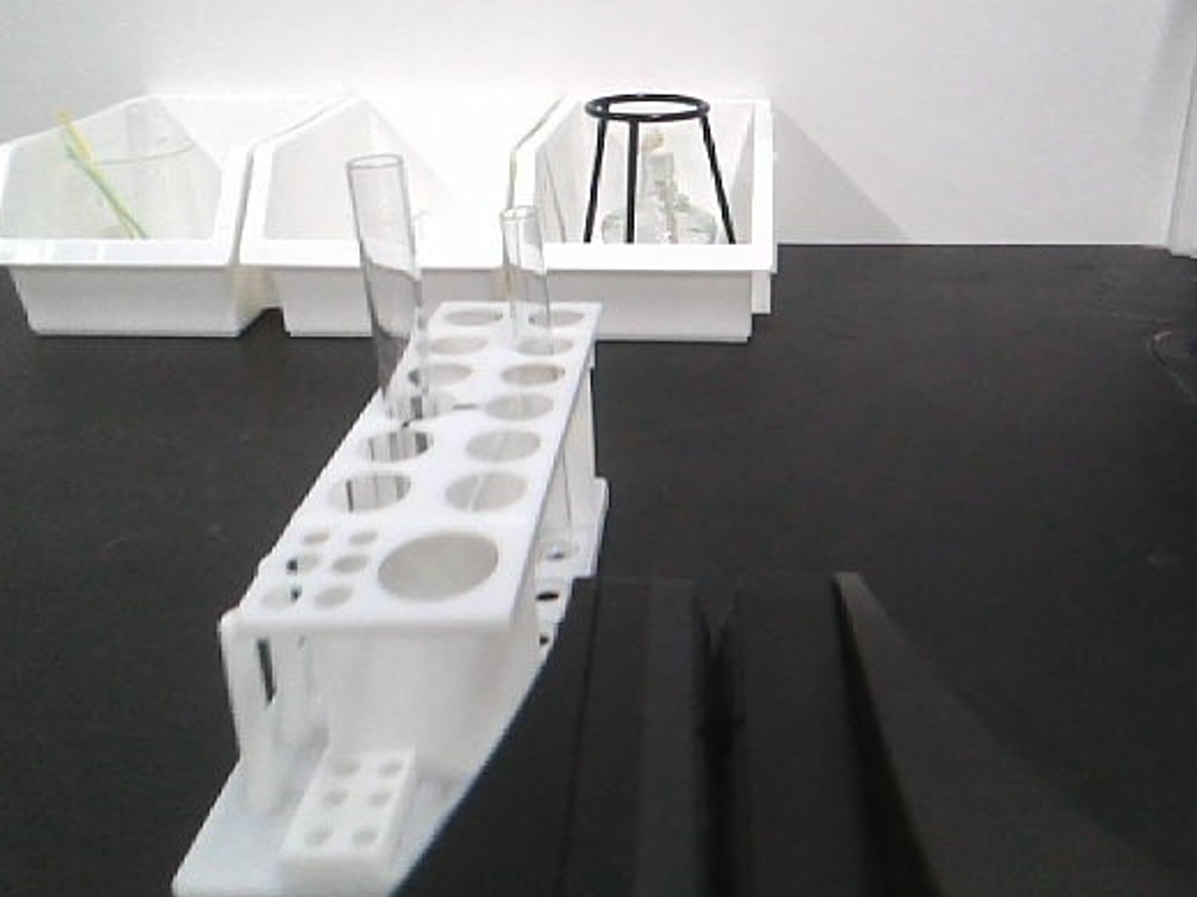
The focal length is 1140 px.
Input: Please compute the straight-line distance between the black benchtop at pixel (953,425) and the test tube at pixel (374,178). (in meters) Return JSON.
Output: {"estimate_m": 0.345}
Input: Estimate the test tube at pixel (374,178)'s real width, not how big it looks in the image. (in meters) Return JSON.
Output: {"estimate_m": 0.017}
Input: In this picture, how far from the camera is the black benchtop? (in meters) Return JSON.
Output: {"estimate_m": 0.593}
Input: So how far away from us is the test tube at pixel (374,178) in this picture? (in meters) Return JSON.
Output: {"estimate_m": 0.352}
Input: Compute the real length of the test tube at pixel (374,178). (in meters) Return JSON.
Output: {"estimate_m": 0.086}
